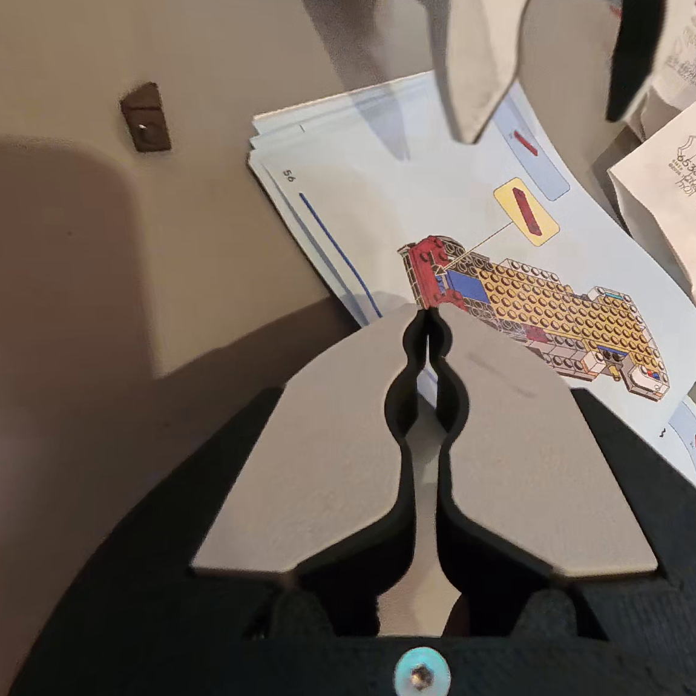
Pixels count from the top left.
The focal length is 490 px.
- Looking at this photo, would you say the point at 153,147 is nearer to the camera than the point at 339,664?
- nope
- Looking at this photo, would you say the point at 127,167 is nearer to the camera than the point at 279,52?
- yep
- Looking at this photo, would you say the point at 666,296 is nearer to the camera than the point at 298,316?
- nope
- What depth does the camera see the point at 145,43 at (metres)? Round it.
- about 0.14 m
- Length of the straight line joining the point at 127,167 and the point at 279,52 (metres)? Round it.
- about 0.06 m
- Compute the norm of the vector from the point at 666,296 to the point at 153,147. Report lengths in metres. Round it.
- about 0.19 m
